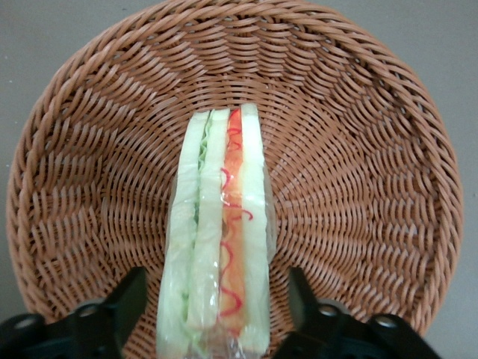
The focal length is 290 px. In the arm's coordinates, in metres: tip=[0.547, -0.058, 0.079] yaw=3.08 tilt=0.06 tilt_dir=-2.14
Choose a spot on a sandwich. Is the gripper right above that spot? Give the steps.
Sandwich: at (220, 232)
Where the gripper would land: (219, 276)
Error right in the image ≈ 0.002 m
Error up in the image ≈ 0.032 m
Image right, in the arm's axes = (cos(yaw), sin(yaw)) = (cos(3.08), sin(3.08)) = (-0.998, 0.062)
Image up, in the arm's axes = (-sin(yaw), cos(yaw)) = (-0.062, -0.998)
Move = error right * image right + error up * image up = 0.002 * (-0.998, 0.062) + 0.032 * (-0.062, -0.998) = (-0.004, -0.032) m
New position = tip + move = (0.547, -0.058) + (-0.004, -0.032) = (0.543, -0.090) m
Length of the move = sqrt((-0.004)^2 + (-0.032)^2) = 0.032 m
Lined up (within 0.02 m)? 0.032 >= 0.02, so no
